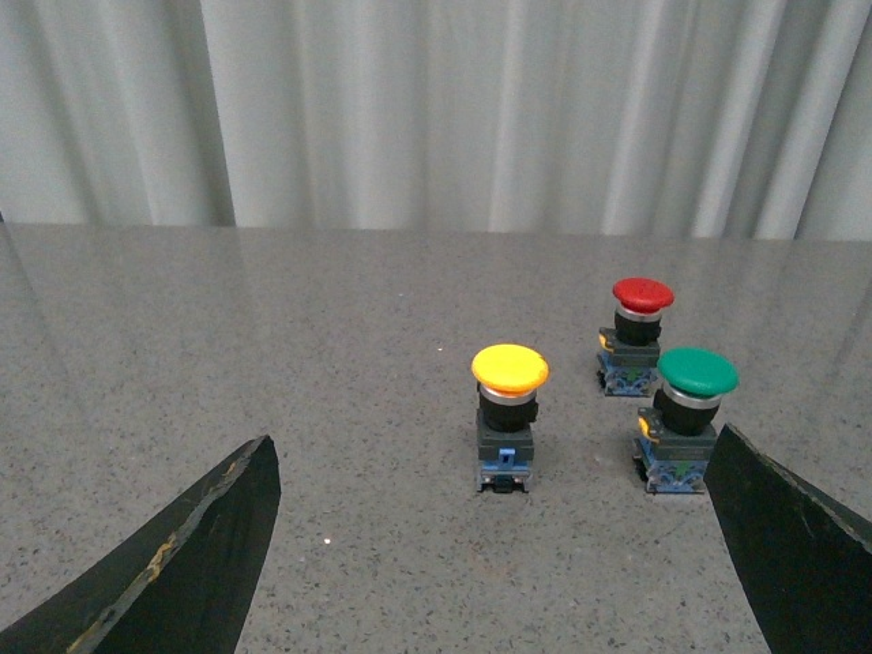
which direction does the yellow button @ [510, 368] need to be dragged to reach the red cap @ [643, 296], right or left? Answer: right
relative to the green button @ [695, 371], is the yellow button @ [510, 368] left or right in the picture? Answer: left
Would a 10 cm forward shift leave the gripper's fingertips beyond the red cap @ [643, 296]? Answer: No.
